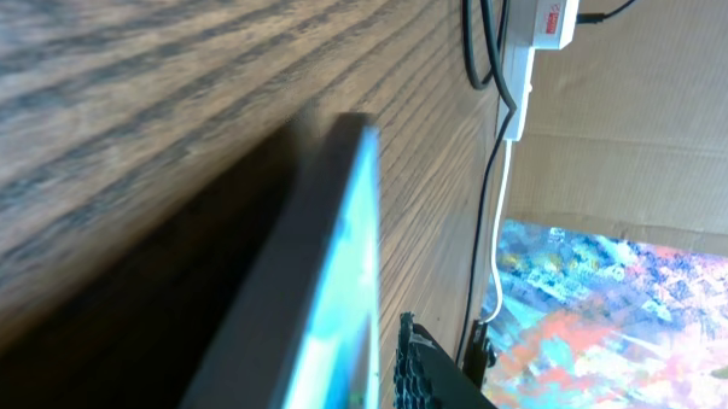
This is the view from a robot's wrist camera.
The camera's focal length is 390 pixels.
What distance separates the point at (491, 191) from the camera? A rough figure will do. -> 47 cm
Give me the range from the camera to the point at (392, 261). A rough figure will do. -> 16 cm
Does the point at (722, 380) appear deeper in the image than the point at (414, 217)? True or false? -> true
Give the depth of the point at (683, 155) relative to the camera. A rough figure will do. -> 73 cm
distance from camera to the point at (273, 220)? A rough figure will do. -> 8 cm
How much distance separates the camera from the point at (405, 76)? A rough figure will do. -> 14 cm
